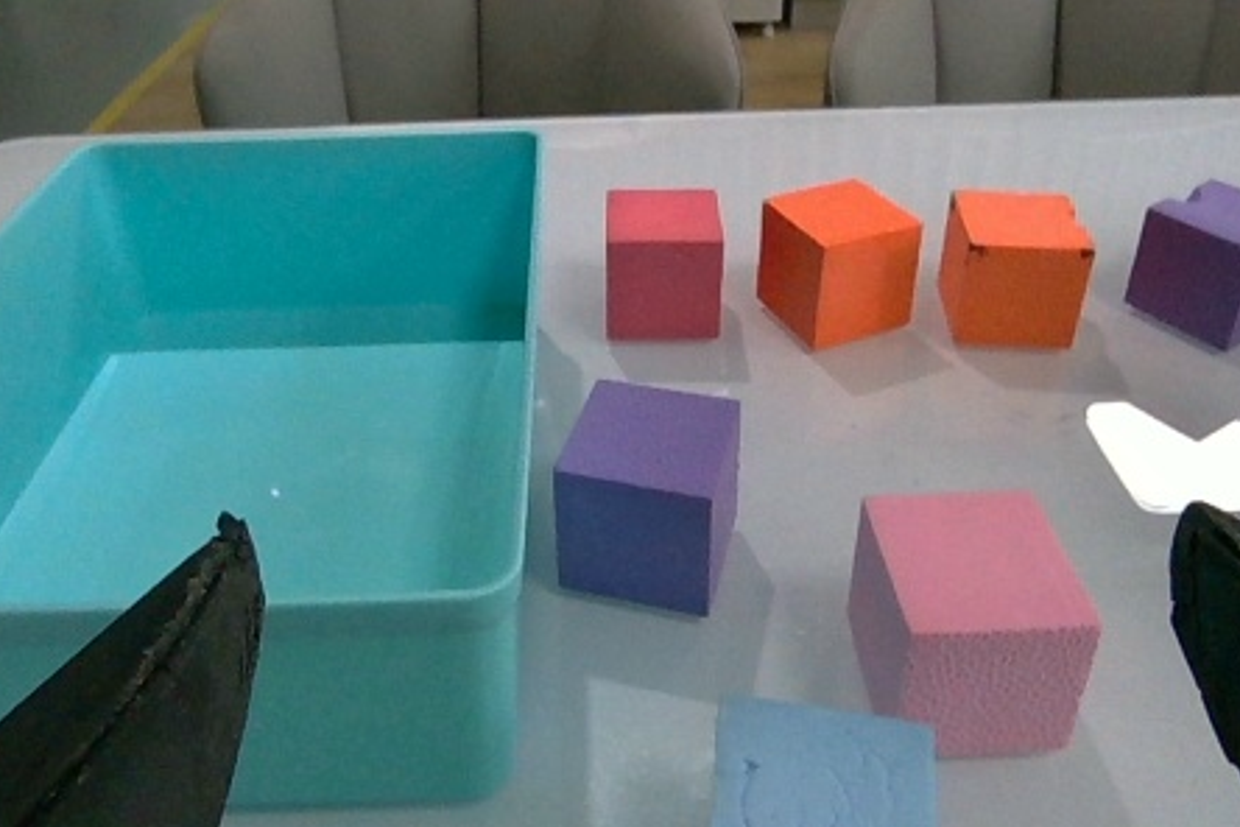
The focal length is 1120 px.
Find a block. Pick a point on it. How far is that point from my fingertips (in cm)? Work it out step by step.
Where the fingertips would meet: at (681, 517), depth: about 10.2 cm
Block: at (970, 607), depth: about 34.1 cm
Ahead = object depth - fingertip depth = 34.1 - 10.2 = 23.9 cm
Right of the fingertips: about 11.0 cm
Down from the fingertips: about 7.8 cm
Total distance = sqrt(ahead^2 + right^2 + down^2) = sqrt(23.9^2 + 11.0^2 + 7.8^2) = 27.4 cm
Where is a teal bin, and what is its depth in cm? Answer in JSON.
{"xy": [277, 333], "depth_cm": 60.1}
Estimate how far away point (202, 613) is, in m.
0.086
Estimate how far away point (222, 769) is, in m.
0.090
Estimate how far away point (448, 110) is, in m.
1.077
